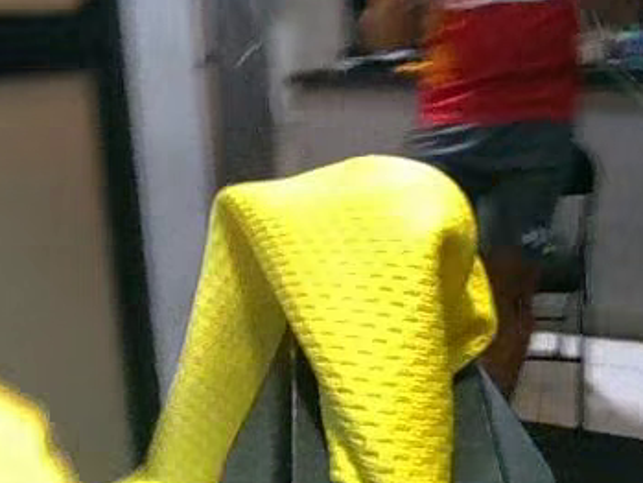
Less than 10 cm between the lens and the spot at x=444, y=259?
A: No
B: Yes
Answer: B
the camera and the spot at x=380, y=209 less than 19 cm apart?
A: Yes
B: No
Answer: A
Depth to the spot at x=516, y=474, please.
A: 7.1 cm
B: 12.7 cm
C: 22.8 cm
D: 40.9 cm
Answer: A
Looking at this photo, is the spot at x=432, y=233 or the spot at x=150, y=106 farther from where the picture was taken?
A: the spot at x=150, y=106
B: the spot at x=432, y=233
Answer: A
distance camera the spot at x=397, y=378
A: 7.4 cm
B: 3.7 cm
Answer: A
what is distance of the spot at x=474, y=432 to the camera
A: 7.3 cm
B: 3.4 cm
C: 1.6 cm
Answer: A
